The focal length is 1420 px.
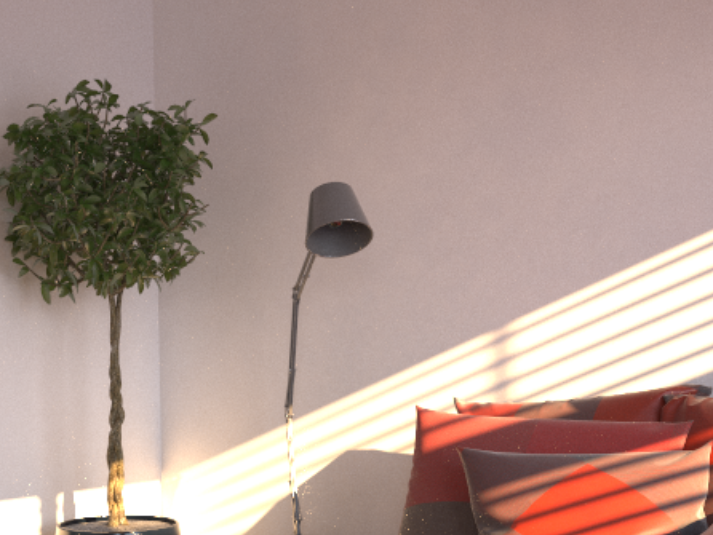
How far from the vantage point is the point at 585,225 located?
4.25 metres

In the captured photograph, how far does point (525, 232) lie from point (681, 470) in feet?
3.66

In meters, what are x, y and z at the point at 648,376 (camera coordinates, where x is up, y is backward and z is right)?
(-0.31, -4.11, 0.82)

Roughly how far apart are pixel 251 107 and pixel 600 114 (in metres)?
1.36

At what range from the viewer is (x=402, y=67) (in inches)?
184

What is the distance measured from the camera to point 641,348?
413cm

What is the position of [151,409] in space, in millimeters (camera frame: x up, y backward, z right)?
(-536, -5292, -775)

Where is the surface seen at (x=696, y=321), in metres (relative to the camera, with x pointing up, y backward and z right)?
(-0.16, -4.04, 0.93)

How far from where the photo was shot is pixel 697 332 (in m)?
4.03

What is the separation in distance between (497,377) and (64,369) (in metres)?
1.57

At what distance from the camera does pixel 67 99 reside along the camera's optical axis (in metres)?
4.63

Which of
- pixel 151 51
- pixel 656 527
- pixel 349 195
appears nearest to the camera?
pixel 656 527

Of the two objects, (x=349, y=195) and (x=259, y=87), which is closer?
(x=349, y=195)

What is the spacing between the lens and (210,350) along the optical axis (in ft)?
17.0

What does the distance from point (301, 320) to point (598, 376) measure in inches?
44.9

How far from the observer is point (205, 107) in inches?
205

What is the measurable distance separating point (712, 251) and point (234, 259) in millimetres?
1781

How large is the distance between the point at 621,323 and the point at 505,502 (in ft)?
3.02

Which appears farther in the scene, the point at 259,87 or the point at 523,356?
the point at 259,87

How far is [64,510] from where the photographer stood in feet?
16.2

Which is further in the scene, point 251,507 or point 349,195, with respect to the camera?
point 251,507

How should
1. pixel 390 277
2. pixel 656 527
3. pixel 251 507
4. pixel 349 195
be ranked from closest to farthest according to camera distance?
pixel 656 527
pixel 349 195
pixel 390 277
pixel 251 507

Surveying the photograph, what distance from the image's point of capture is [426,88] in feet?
15.1
